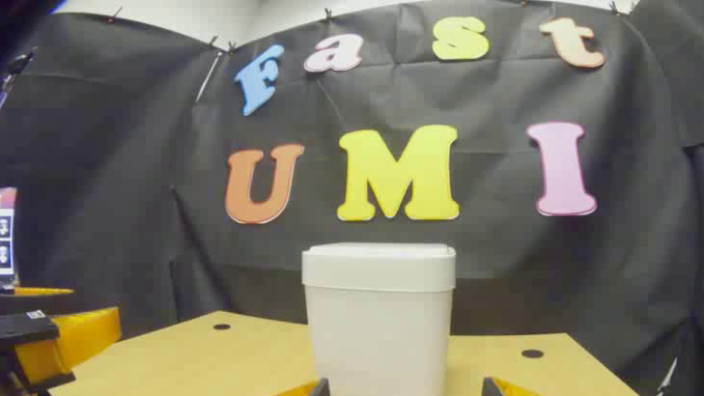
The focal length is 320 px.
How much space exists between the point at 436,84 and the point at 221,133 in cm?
82.0

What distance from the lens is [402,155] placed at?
86.8cm

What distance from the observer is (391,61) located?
0.967m

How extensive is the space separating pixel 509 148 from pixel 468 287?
443 millimetres

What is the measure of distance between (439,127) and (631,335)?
2.893 feet

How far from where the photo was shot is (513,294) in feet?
2.218

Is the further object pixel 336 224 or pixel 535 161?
pixel 336 224

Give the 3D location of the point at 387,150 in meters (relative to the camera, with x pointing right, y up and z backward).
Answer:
(0.099, 0.159, -0.887)

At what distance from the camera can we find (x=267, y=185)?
3.322ft

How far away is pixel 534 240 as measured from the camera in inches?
26.39

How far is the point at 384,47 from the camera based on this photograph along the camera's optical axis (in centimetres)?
99.5

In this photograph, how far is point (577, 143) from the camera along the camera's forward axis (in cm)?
65.2

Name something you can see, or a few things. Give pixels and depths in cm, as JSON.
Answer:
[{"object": "closed white bin", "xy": [379, 346], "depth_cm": 34.2}]

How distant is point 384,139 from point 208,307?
3.008 feet

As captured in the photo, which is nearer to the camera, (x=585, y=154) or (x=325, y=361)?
(x=325, y=361)

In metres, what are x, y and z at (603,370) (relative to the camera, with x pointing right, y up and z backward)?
(0.485, -0.369, -0.360)

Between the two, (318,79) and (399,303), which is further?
(318,79)

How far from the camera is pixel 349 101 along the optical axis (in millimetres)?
985
